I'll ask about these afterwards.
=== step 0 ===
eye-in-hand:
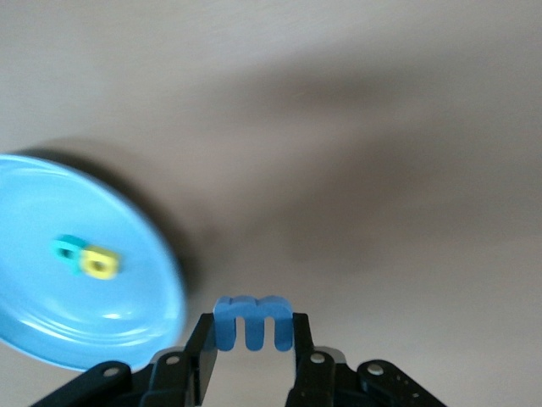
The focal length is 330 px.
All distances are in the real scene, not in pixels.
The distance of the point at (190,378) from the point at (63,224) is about 18.9 centimeters.
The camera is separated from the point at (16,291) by 27.4 centimeters.
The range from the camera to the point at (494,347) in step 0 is 25.4 centimeters.
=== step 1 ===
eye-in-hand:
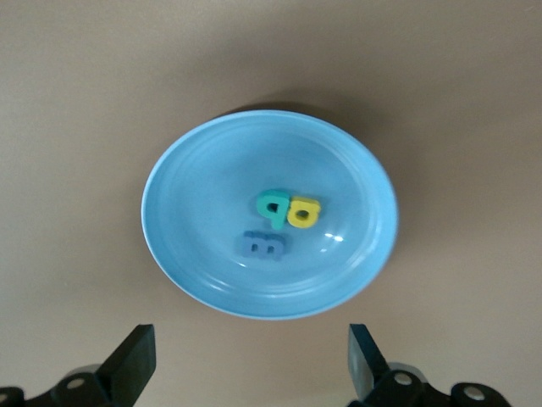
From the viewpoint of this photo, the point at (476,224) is 27.8 centimeters away.
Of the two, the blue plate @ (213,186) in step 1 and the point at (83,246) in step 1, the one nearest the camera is the blue plate @ (213,186) in step 1.
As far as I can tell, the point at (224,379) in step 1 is 40.3 centimeters from the camera.
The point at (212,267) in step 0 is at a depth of 24.8 centimeters.
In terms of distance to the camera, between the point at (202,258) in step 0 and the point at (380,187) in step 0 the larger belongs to the point at (202,258) in step 0.
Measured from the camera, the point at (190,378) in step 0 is 10.9 centimeters away.
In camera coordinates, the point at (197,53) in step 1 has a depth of 20.9 centimeters.
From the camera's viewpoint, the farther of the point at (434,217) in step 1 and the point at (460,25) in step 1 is the point at (434,217) in step 1.
